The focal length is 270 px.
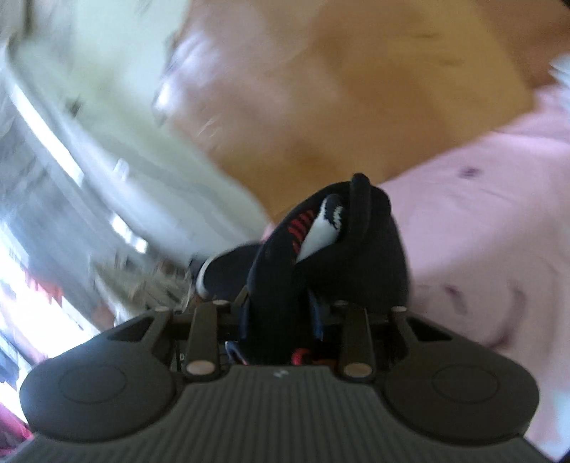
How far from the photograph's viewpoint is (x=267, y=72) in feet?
1.541

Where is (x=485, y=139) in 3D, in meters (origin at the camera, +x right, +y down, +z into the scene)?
(0.352, -0.184, 0.351)

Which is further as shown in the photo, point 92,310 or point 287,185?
point 92,310

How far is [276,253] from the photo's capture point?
0.105m

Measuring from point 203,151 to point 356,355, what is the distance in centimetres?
80.2

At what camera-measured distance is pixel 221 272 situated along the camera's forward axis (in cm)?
59.2

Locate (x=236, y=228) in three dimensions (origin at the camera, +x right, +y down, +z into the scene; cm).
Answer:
(-17.6, -5.0, 91.2)

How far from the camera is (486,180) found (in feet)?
1.158

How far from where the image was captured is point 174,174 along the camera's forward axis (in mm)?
809

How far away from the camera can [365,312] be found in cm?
9.0

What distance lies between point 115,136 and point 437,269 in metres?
0.994

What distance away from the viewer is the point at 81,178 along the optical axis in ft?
2.912

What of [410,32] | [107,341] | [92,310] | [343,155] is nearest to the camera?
[107,341]

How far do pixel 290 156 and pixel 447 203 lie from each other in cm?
37.7

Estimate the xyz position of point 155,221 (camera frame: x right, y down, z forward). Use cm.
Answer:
(-48.4, -8.0, 89.4)

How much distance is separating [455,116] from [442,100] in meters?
0.034

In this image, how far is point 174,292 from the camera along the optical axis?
0.819 metres

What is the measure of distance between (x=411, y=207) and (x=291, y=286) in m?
0.471

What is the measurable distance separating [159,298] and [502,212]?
0.891 m

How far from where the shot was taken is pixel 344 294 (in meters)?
0.111

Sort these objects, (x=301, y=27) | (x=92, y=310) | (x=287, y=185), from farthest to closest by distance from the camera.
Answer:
(x=92, y=310) > (x=287, y=185) > (x=301, y=27)

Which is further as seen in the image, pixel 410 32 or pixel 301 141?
pixel 301 141

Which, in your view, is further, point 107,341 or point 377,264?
point 377,264
